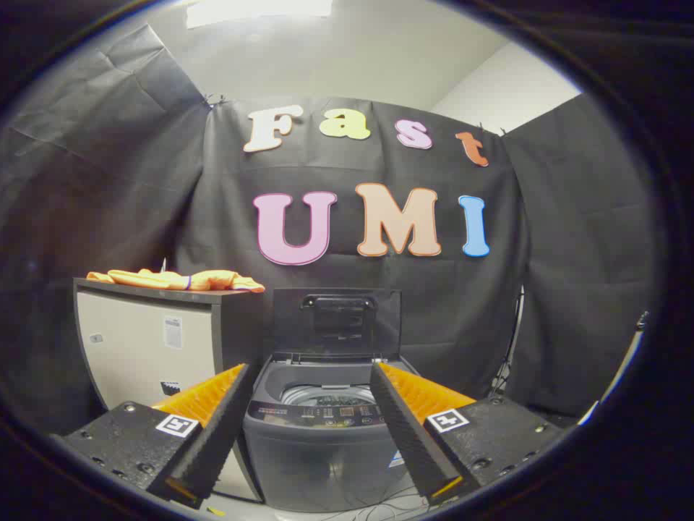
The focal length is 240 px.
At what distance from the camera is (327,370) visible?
1.698 ft

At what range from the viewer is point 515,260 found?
956 mm

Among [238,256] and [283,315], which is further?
[238,256]

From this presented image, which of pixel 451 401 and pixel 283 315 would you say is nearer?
pixel 451 401

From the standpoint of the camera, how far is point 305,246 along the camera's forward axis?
82.9cm

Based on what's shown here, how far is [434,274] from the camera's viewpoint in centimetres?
87.8

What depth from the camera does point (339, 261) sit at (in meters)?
0.838

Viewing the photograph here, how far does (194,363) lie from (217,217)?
2.351 feet

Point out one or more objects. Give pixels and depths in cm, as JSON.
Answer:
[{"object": "cabinet", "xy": [158, 347], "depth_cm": 26.6}]

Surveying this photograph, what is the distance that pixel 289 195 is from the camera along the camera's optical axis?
83.7 centimetres

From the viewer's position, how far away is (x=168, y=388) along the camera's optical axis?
0.261 meters

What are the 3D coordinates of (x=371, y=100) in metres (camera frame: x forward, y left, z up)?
(0.966, -0.164, 0.956)

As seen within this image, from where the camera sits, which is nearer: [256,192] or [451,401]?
[451,401]

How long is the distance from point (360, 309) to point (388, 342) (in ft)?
0.443

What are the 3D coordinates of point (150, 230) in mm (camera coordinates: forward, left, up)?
(595, 661, 129)

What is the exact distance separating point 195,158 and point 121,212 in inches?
18.28

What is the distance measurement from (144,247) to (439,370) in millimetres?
1257

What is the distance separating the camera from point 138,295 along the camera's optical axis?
265mm
